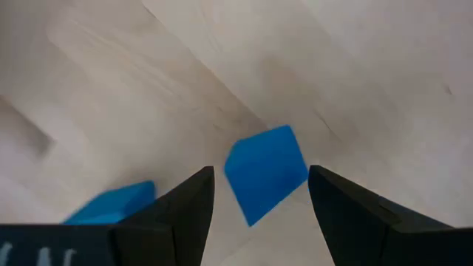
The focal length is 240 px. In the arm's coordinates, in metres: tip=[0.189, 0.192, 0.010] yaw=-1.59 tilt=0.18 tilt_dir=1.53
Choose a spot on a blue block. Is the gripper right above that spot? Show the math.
Blue block: pixel (267, 174)
Going straight down, the gripper lands at: (260, 174)
Offset right in the picture ≈ 0.004 m
Offset up in the picture ≈ 0.002 m
Picture right, in the arm's axes = (cos(yaw), sin(yaw)) = (cos(-1.59), sin(-1.59)) = (-0.019, -1.000)
Picture up, in the arm's axes = (-sin(yaw), cos(yaw)) = (1.000, -0.019)
Move = offset right * picture right + offset up * picture up = 0.004 * (-0.019, -1.000) + 0.002 * (1.000, -0.019) = (0.002, -0.004) m
Target = tip + move = (0.189, 0.192) + (0.002, -0.004) = (0.191, 0.188) m
Distance to move = sqrt(0.002^2 + (-0.004)^2) = 0.004 m
Lined up (within 0.02 m)? 0.004 < 0.02, so yes
